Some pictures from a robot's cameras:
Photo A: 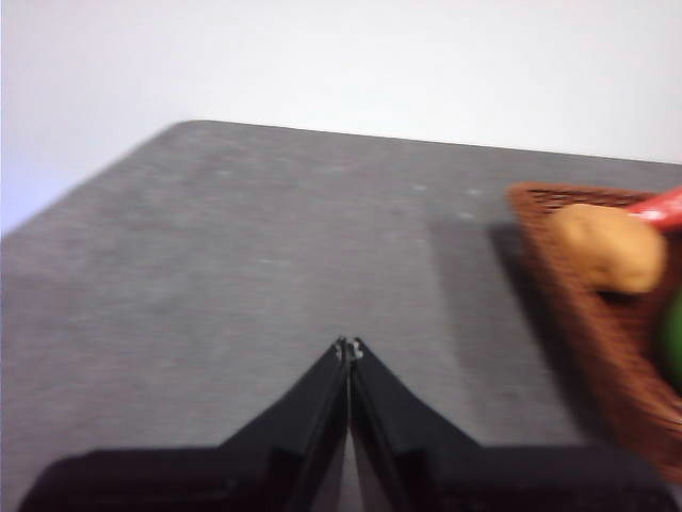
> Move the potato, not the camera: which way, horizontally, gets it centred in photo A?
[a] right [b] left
[b]
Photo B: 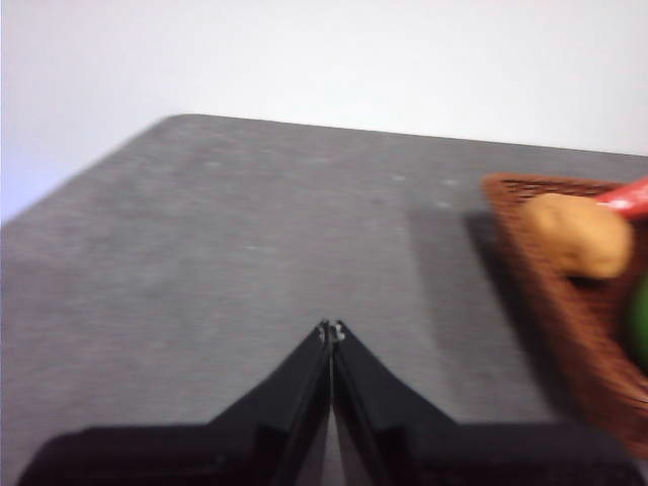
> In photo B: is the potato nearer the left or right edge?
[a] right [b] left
[a]
